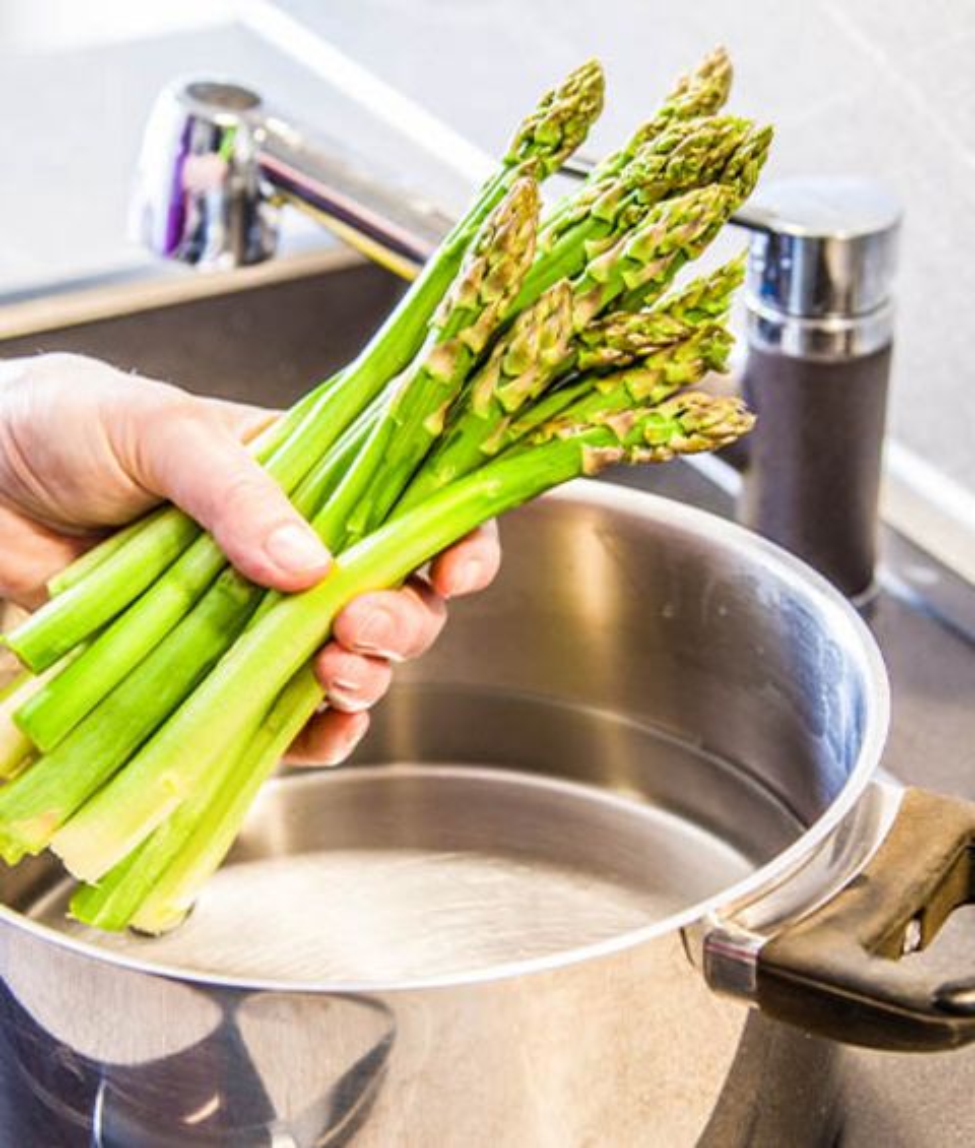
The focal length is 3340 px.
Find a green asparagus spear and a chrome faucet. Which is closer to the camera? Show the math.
Green asparagus spear: pixel (350, 580), depth ≈ 85.8 cm
Chrome faucet: pixel (785, 293), depth ≈ 101.5 cm
Comparison: 85.8 < 101.5
Closer: green asparagus spear
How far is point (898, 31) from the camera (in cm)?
111.1
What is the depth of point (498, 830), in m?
0.997
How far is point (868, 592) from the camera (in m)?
1.094
